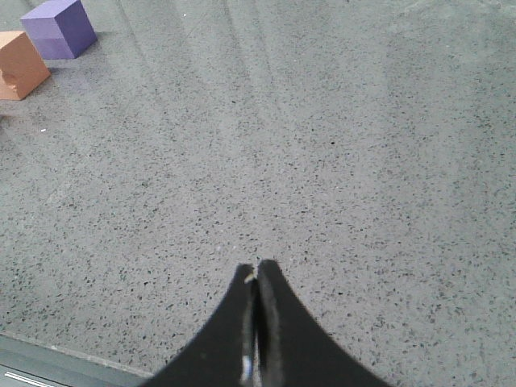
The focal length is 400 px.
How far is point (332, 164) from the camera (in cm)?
32.8
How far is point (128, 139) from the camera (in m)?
0.400
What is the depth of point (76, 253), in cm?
30.5
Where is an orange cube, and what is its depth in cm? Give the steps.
Position in the image: (24, 70)
Edges: (25, 33), (25, 96)
Apparent size = 96 − 33 = 63 px
Actual size ≈ 7.6 cm
Distance = focal length × actual size / apparent size = 400 × 7.6 / 63 = 48.3 cm
